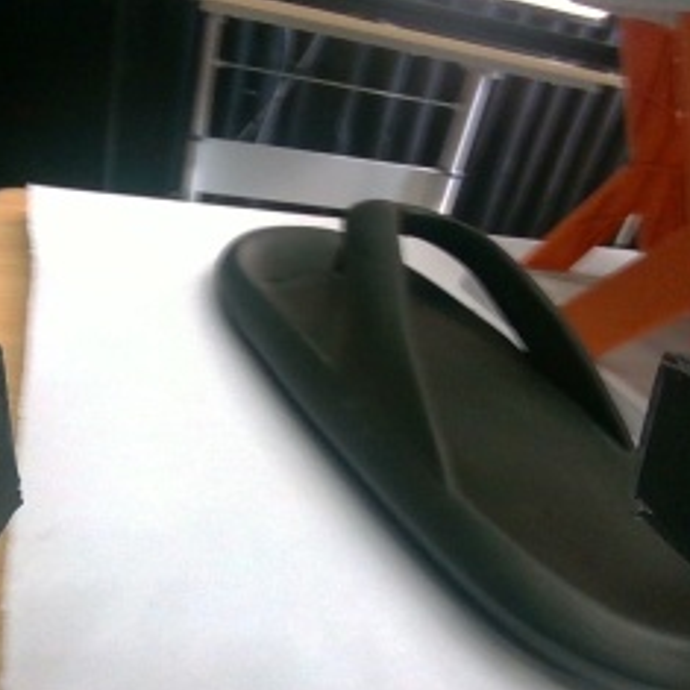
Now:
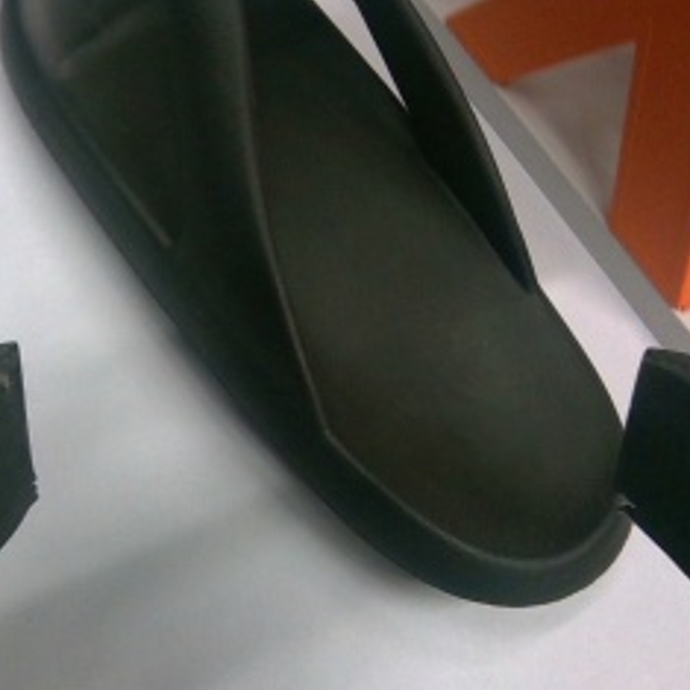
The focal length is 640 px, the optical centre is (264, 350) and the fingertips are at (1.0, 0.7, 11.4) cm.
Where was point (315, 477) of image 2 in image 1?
[439, 532]
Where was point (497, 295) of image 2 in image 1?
[604, 459]
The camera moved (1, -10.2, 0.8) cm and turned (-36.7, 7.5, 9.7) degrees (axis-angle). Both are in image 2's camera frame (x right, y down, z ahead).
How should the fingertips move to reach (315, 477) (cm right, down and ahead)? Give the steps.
Match in image 1: (439, 532)
Lens distortion: small
Corrected for the turn = (439, 532) rotated by (36.7, -7.5, -9.7) degrees = (347, 82)
Parallax in y = 82 - 477 = -395 px
Pixels from centre = 82 - 350 = -268 px
Depth = (focal length * move down - pixels from centre * move ahead) / parallax = (640 * (-10.2) - (-268) * 0.8) / (-395) = (-6528 - (-214.4)) / (-395) = -6313.6 / (-395) = 16.0 cm
Right of the camera = (x - centre x) * depth / focal length = (315 - 264) * 16.0 / 640 = 1.3 cm
Down from the camera = (y - centre y) * depth / focal length = (477 - 350) * 16.0 / 640 = 3.2 cm
Offset = (right, down, depth) - fingertips = (1.3, 3.2, 16.0) - (1.0, 0.7, 11.4) = (0.3, 2.5, 4.6) cm
Between the fingers? no
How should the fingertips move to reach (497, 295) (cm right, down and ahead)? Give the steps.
Match in image 1: (604, 459)
Lens distortion: small
Corrected for the turn = (604, 459) rotated by (36.7, -7.5, -9.7) degrees = (515, -29)
Parallax in y = -29 - 295 = -324 px
Pixels from centre = -29 - 350 = -379 px
Depth = (focal length * move down - pixels from centre * move ahead) / parallax = (640 * (-10.2) - (-379) * 0.8) / (-324) = (-6528 - (-303.2)) / (-324) = -6224.8 / (-324) = 19.2 cm
Right of the camera = (x - centre x) * depth / focal length = (497 - 264) * 19.2 / 640 = 7.0 cm
Down from the camera = (y - centre y) * depth / focal length = (295 - 350) * 19.2 / 640 = -1.6 cm
Offset = (right, down, depth) - fingertips = (7.0, -1.6, 19.2) - (1.0, 0.7, 11.4) = (6.0, -2.3, 7.8) cm
Between the fingers? no
